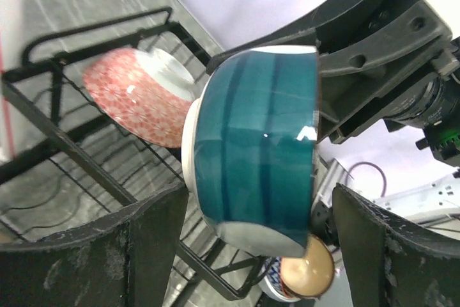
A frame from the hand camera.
left/right shift for the dish rack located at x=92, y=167 (inches):
5.2 to the left
the pink-patterned bowl located at x=138, y=81 L/R of the fingertips:
left
jaw tips to the dish rack forward along the gripper's axis (inches):
1.8
end effector tip to the teal bowl located at x=251, y=131 distance (inches):
2.1
fingertip plane to the pink-patterned bowl located at x=138, y=81 (inches):
4.5
